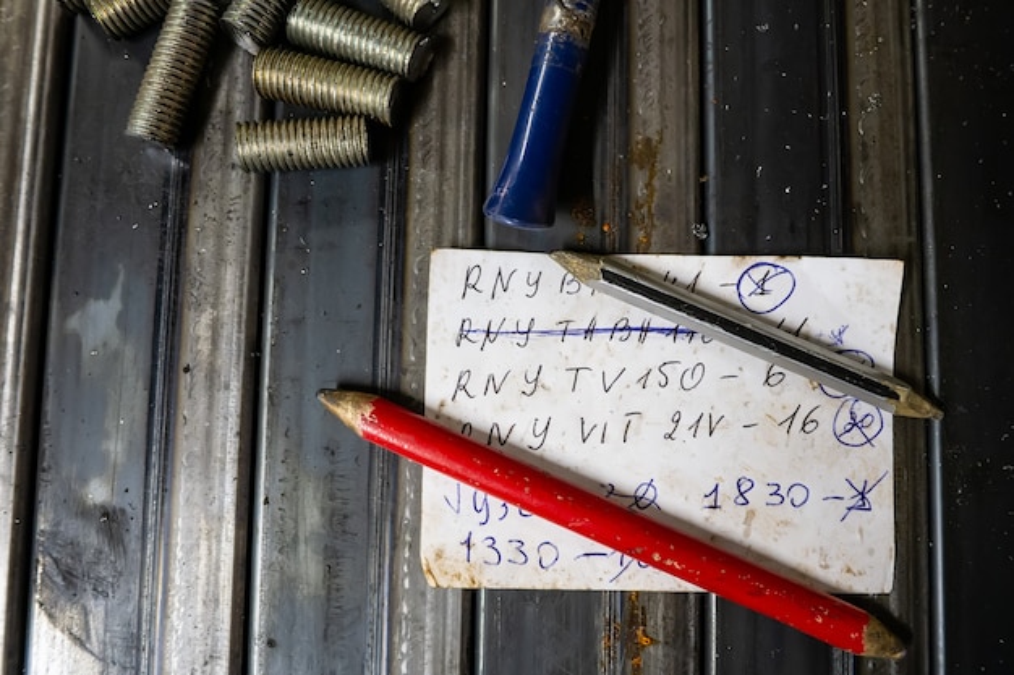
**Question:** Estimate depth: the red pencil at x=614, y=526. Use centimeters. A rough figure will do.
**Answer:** 21 cm.

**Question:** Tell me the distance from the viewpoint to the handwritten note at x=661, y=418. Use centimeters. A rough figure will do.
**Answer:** 22 cm.

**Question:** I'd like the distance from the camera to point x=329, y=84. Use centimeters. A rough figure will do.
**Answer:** 22 cm.

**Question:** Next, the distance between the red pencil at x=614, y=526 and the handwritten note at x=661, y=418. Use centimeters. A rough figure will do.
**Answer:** 3 cm.

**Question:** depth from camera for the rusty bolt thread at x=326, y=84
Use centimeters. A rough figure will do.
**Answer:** 22 cm.

